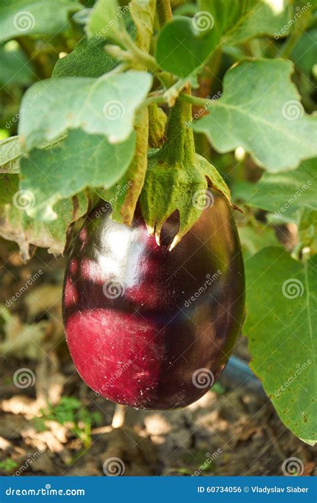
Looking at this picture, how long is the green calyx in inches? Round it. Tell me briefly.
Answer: Around 4 inches long.
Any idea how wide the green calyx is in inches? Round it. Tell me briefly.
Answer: Around 2 inches across.
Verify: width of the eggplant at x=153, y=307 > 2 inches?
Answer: yes
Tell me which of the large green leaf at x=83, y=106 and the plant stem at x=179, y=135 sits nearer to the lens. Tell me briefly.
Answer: the large green leaf
